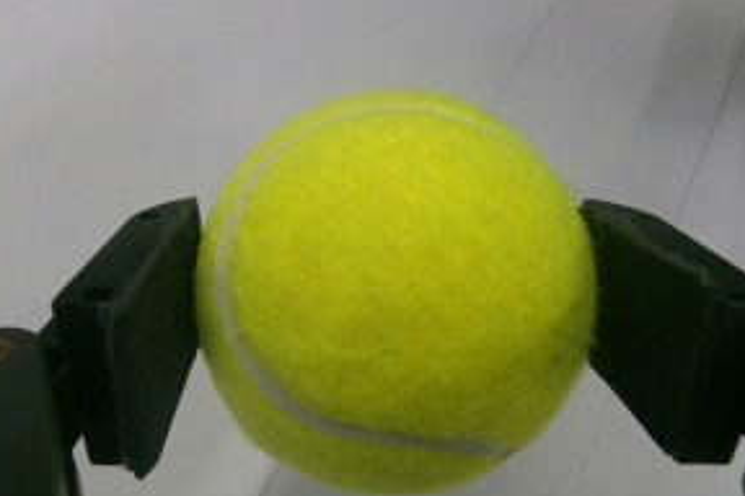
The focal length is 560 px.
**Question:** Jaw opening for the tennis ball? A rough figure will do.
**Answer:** 7 centimetres

